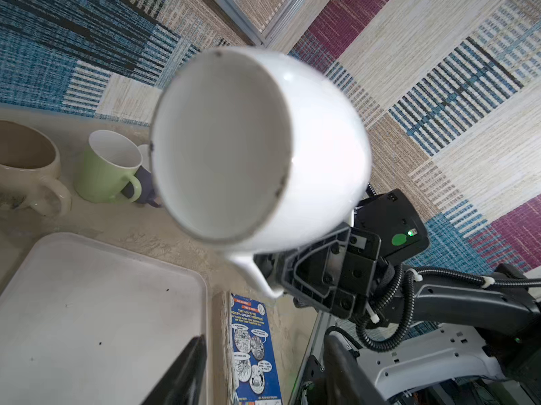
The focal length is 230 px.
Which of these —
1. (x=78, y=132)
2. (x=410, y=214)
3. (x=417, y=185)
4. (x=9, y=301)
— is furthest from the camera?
(x=417, y=185)

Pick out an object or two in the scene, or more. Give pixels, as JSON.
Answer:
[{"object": "white mug", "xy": [259, 147]}]

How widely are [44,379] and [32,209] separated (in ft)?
0.715

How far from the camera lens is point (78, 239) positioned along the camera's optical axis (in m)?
0.339

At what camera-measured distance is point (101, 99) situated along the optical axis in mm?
533

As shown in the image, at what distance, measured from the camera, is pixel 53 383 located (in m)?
0.247

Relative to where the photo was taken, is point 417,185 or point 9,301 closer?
point 9,301

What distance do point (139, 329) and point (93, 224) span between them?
7.11 inches

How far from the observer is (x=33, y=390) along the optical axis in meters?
0.234

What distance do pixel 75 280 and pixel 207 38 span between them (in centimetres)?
60.4

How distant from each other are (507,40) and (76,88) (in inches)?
37.49

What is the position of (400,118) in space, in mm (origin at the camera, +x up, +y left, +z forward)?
(211, -346, 610)

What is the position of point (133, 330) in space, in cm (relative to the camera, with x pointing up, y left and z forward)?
(-17.4, 19.9, 33.1)

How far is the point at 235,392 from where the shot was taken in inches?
14.04

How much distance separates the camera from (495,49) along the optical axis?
1.689 ft

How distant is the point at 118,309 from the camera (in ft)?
1.088

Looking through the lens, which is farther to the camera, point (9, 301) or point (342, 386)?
point (9, 301)

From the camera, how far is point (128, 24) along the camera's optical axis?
453 mm
